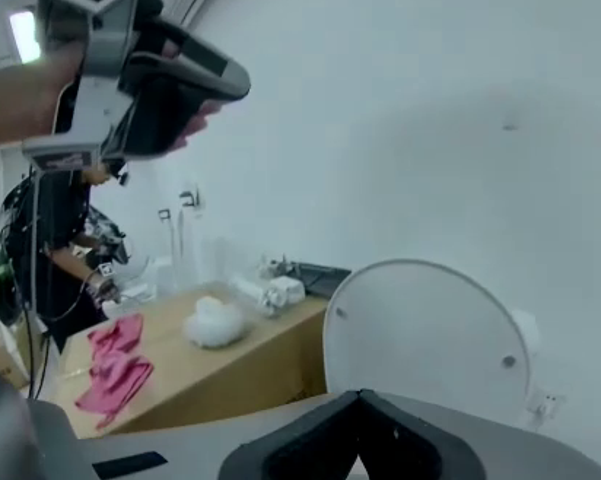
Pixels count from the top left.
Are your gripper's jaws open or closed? The black jaws at the bottom of the view look closed, with their tips together.
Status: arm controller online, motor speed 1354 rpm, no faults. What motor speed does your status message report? The reported motor speed is 1354 rpm.
Please compute the straight-line distance between the spot at (452, 124) and the upright white disc at (431, 339). Answer in a sentence. The distance of the spot at (452, 124) from the upright white disc at (431, 339) is about 423 mm.
Seen from the camera, which is farther off, the spot at (171, 175) or the spot at (349, 321)? Answer in a sentence. Of the spot at (171, 175) and the spot at (349, 321), the one farther from the camera is the spot at (171, 175).
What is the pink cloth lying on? The tan table-like surface.
Seen from the camera, which is farther off, the upright white disc at (431, 339) or the spot at (251, 223)? Answer in a sentence. Between the upright white disc at (431, 339) and the spot at (251, 223), the object deeper in the scene is the spot at (251, 223).
I want to know how far the spot at (222, 232) is from the camera. Answer in a sentence. From where the picture was taken, the spot at (222, 232) is about 1279 mm away.
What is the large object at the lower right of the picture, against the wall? It is a large, round, whitish disc standing upright.
